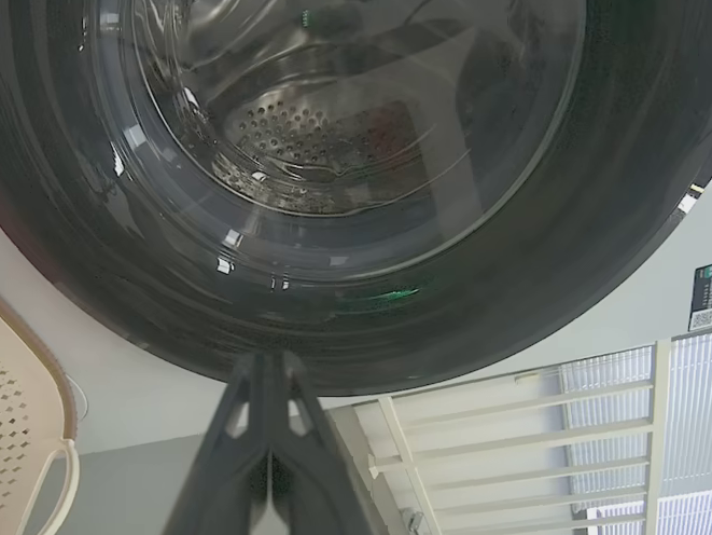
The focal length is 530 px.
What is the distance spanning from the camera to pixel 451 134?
15.94 inches

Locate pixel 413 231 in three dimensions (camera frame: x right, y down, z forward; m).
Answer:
(0.044, -0.027, 0.431)

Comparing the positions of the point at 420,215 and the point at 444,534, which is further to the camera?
the point at 444,534

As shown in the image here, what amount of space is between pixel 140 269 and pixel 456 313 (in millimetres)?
246

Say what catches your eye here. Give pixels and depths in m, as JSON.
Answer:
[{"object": "door", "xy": [9, 174], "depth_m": 0.338}, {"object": "white railing", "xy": [546, 465], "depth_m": 2.023}, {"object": "basket", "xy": [42, 379], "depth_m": 0.462}]

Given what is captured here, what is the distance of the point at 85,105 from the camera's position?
351mm

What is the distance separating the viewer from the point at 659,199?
37.0cm

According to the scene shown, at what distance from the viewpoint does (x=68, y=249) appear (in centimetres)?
37.0

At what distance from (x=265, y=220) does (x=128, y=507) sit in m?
0.550

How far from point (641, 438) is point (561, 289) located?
71.20 inches

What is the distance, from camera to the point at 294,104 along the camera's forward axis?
409mm

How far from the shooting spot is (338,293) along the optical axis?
0.423 m

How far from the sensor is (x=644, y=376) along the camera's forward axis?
1783 millimetres

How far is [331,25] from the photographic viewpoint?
1.249 ft

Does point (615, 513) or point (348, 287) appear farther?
point (615, 513)

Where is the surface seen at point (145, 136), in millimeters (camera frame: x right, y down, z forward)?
(-159, -100, 392)

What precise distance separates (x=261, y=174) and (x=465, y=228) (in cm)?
16.5
